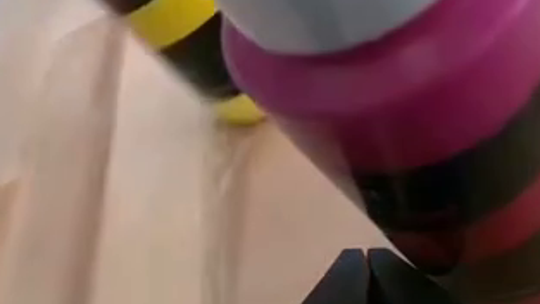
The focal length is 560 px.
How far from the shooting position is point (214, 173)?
16.4cm

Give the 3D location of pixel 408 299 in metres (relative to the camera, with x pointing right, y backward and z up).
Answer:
(0.020, -0.078, -0.021)

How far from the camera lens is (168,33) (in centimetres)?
12.9

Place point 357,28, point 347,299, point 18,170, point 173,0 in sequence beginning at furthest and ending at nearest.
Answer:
point 18,170
point 173,0
point 347,299
point 357,28

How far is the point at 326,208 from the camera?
0.137 metres

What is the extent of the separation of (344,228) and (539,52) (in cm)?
8.2

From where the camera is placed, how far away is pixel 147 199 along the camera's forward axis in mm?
173

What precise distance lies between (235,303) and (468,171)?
0.088 metres

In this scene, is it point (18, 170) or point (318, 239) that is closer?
point (318, 239)

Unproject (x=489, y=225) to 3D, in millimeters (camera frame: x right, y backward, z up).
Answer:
(29, -73, -10)

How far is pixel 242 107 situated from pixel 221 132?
0.059 ft

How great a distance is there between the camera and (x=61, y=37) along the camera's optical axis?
0.257 meters

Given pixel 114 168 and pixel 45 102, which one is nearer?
pixel 114 168

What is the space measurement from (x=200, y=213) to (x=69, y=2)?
156 millimetres

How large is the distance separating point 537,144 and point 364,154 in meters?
0.021

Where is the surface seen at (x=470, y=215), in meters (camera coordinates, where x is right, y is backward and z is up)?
(0.026, -0.070, -0.008)

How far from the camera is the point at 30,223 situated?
0.199 m

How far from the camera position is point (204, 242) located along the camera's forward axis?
153 mm

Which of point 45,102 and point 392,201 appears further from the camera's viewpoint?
point 45,102

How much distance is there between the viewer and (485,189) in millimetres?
66

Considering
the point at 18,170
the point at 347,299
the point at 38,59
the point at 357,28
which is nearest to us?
the point at 357,28

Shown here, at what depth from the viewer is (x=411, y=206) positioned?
7.0 cm

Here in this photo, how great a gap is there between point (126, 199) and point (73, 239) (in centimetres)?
2.2
